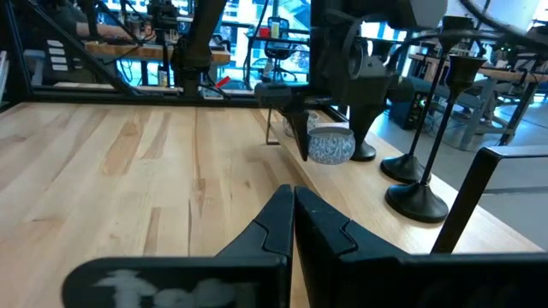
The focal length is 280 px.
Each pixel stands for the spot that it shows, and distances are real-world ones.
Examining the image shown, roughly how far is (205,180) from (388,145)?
0.322m

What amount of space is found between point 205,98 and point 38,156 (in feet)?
1.256

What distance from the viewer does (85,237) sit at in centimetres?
29.1

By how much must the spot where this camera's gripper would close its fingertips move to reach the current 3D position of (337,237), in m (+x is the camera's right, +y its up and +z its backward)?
(0.005, -0.001, 0.043)

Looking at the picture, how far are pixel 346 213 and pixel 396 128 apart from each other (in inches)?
136.04

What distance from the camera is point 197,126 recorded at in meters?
0.603

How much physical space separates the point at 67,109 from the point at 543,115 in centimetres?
516.3

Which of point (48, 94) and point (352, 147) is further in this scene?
point (48, 94)

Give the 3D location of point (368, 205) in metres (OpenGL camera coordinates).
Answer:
(0.109, -0.059, -0.316)

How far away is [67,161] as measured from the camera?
41.8 centimetres

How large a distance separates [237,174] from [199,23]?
341 mm

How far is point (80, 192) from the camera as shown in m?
0.357

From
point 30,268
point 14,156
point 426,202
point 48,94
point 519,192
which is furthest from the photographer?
point 519,192

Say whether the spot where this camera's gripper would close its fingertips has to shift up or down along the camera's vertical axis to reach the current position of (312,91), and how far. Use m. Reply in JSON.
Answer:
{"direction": "up", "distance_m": 0.090}

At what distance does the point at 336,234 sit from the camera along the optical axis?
0.220ft

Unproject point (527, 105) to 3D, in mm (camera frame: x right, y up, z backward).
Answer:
(2737, 522, -2967)

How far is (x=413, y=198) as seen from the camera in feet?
1.026

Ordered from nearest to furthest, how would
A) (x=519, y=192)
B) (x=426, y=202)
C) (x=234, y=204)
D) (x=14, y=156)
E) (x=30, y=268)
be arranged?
(x=30, y=268) → (x=426, y=202) → (x=234, y=204) → (x=14, y=156) → (x=519, y=192)

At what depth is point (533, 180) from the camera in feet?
8.514

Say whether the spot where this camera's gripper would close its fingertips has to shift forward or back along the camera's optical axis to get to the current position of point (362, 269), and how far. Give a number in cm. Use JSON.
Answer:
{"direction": "back", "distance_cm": 6.3}

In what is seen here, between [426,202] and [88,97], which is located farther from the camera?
[88,97]

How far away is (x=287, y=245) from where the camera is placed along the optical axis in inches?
2.47

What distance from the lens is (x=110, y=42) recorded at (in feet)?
5.387

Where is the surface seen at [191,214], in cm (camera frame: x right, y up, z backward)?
(-10.0, -7.4, -34.2)

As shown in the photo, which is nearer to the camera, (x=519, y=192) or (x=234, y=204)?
(x=234, y=204)

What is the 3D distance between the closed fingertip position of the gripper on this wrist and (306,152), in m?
0.236

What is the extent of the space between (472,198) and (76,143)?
0.553 m
